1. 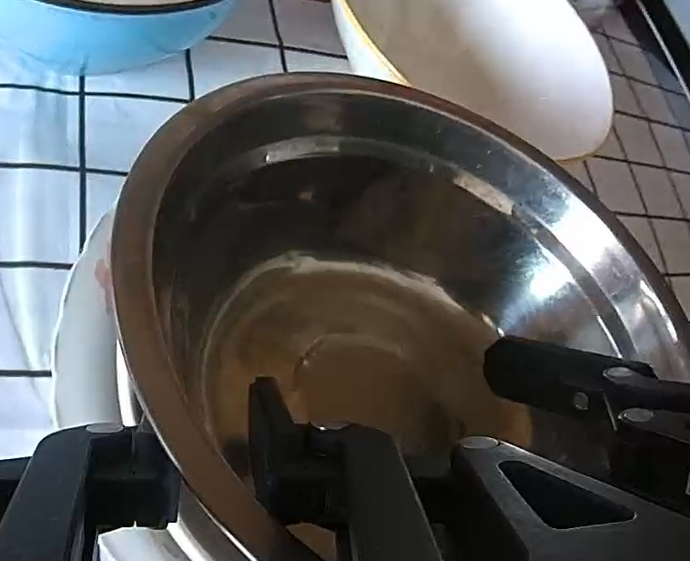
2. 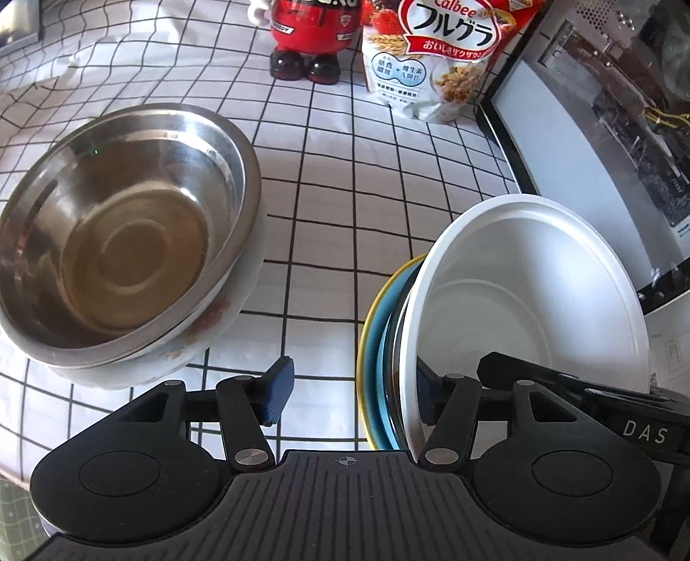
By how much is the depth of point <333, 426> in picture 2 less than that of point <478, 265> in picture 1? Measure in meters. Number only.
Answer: 0.031
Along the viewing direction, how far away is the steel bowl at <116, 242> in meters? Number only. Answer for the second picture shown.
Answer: 0.177
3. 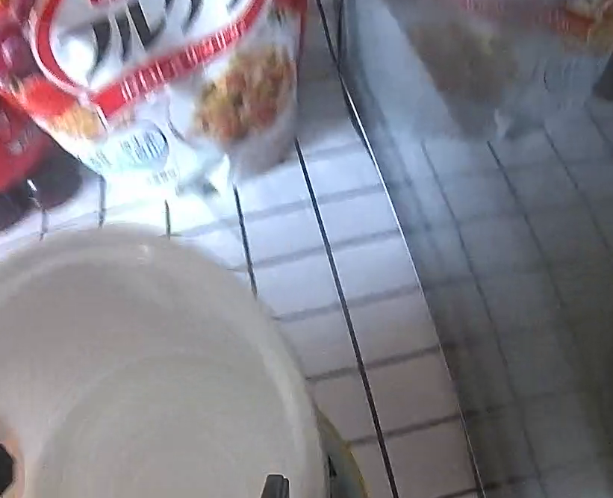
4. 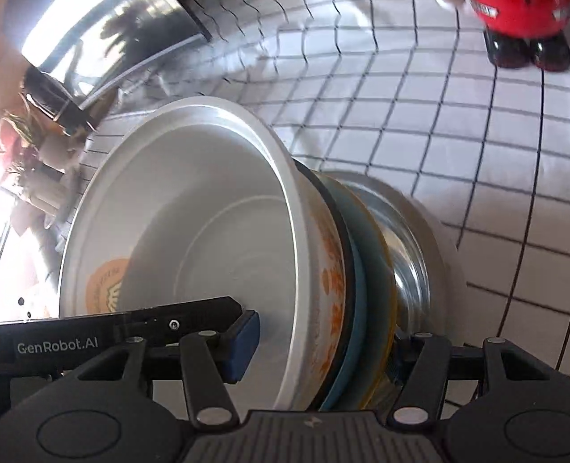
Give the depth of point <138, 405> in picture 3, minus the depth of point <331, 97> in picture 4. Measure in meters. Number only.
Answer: -0.200
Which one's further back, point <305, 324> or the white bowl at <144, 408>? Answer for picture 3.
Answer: point <305, 324>
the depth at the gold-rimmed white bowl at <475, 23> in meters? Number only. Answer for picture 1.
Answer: 0.337
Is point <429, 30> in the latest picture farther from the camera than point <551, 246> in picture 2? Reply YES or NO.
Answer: YES
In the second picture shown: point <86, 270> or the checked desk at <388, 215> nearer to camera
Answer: point <86, 270>
